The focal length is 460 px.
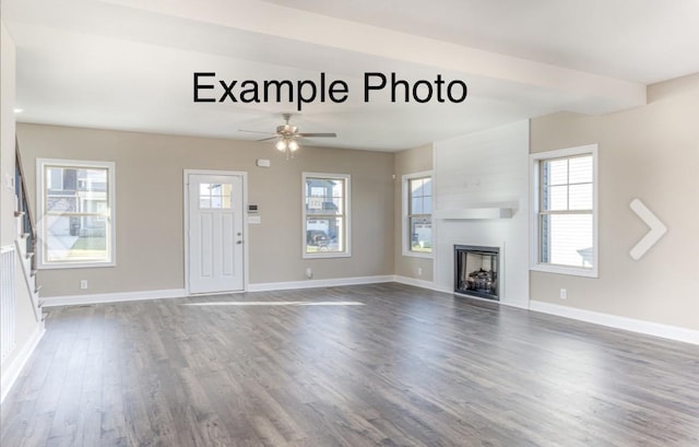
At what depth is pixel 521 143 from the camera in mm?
6270

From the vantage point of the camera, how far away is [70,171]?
6645mm

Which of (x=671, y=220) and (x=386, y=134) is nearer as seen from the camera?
(x=671, y=220)

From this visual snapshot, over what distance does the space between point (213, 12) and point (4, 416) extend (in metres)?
2.75

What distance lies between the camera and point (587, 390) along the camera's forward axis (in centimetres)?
320

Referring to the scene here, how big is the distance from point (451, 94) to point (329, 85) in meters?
1.25

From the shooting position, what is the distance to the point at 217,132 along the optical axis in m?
7.02

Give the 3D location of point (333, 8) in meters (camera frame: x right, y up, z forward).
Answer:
(-0.10, 1.43, 3.07)

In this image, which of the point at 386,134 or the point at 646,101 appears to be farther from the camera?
the point at 386,134

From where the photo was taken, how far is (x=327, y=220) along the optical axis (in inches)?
338

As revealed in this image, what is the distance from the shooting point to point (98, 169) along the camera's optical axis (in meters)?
6.81

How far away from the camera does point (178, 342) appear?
451 cm

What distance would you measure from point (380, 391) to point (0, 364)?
256 centimetres

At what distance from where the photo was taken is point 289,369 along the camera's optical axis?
3676mm

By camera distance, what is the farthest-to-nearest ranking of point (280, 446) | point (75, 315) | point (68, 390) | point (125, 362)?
point (75, 315) > point (125, 362) > point (68, 390) > point (280, 446)

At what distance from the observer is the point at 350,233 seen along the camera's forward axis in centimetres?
866

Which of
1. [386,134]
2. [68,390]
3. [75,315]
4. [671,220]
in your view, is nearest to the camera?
[68,390]

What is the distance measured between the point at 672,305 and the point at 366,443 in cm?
385

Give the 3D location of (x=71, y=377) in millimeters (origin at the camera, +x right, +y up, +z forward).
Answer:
(-2108, -1168, 3512)

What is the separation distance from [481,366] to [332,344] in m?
1.40

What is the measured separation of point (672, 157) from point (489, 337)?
8.39 ft

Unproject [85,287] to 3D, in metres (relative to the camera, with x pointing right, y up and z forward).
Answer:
(-3.81, -0.93, 6.68)

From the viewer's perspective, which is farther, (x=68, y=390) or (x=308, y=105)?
(x=308, y=105)
